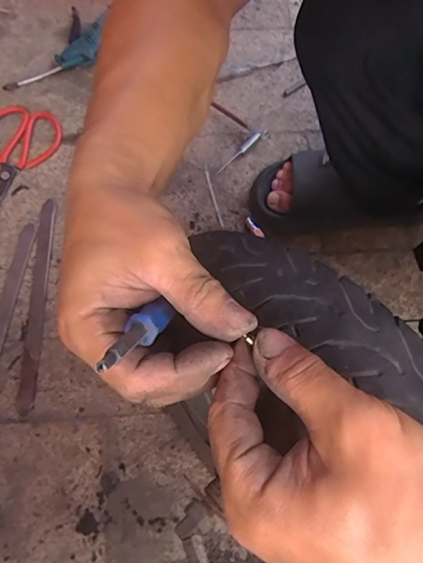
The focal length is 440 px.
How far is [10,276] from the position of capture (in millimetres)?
584

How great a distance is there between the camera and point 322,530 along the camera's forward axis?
14.1cm

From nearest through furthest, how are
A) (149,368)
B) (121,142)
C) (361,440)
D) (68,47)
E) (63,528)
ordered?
(361,440)
(149,368)
(121,142)
(63,528)
(68,47)

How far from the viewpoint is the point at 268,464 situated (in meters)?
0.160

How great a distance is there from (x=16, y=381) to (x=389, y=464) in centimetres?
51.1

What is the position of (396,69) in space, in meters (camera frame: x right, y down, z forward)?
(0.110, -0.127, 0.260)

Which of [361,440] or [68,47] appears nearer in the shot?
[361,440]

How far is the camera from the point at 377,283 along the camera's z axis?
59.9 cm

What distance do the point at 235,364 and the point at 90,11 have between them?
2.400 ft

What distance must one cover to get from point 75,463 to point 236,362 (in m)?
0.421

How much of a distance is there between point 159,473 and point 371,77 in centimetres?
46.7

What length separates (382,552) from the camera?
13.6cm

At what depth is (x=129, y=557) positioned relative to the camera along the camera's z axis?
0.498 m

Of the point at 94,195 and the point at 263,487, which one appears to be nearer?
the point at 263,487

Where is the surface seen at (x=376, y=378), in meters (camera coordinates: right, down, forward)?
(0.080, 0.047, 0.210)

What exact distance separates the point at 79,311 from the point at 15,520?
17.47 inches

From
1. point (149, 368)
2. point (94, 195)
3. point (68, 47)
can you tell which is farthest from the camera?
point (68, 47)

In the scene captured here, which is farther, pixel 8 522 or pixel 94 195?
pixel 8 522

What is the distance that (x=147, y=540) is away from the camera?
0.503 meters

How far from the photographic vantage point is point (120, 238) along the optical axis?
0.651ft

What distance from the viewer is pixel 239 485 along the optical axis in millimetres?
157

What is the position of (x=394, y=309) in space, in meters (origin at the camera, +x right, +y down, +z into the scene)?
(0.248, 0.038, 0.589)

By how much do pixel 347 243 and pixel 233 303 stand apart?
0.463 metres
